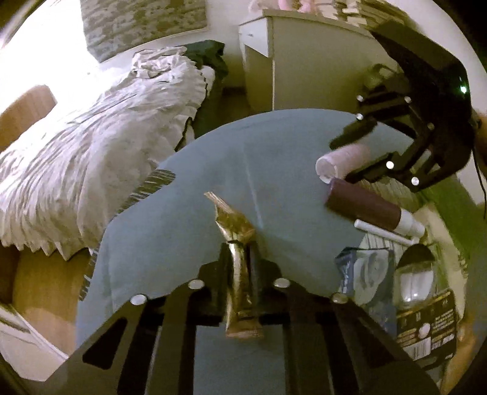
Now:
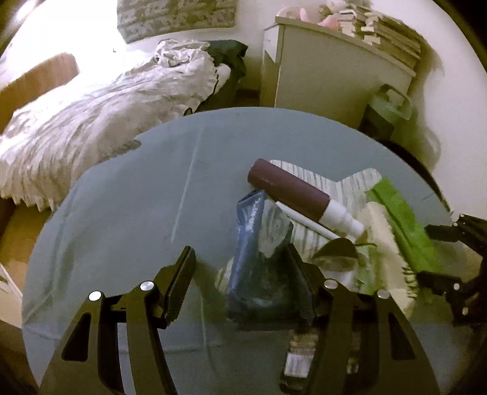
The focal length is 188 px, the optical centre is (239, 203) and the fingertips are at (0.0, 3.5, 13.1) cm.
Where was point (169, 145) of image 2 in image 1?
[213, 173]
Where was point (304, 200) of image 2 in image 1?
[383, 215]
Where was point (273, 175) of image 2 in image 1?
[353, 198]
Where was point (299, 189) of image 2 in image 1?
[378, 207]
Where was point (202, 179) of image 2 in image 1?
[276, 210]
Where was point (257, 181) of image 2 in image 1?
[339, 204]
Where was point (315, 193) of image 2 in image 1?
[390, 207]
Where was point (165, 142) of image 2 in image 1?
[206, 170]
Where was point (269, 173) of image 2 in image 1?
[349, 195]
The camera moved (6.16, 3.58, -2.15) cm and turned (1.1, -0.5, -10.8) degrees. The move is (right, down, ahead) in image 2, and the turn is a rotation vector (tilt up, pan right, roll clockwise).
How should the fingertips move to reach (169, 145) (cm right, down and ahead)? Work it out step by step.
Match in image 1: (213, 173)
Lens distortion: too large to triangulate
Depth ≈ 19.4 cm
Right of the camera ≈ -7.9 cm
Down from the camera ≈ -6.5 cm
From the fingertips = (right, down, depth) − fingertips = (-7.9, -6.5, 19.4) − (0.0, 3.5, 13.1) = (-7.9, -10.0, 6.3) cm
Between the fingers? no
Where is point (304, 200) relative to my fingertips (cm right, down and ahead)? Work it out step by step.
Match in image 1: (383, 215)
Lens distortion: too large to triangulate
Depth ≈ 13.8 cm
Right of the camera ≈ 5.0 cm
Down from the camera ≈ -0.2 cm
From the fingertips = (right, down, depth) − fingertips = (5.0, -0.2, 13.8) − (0.0, 3.5, 13.1) = (5.0, -3.7, 0.7) cm
Between the fingers? no
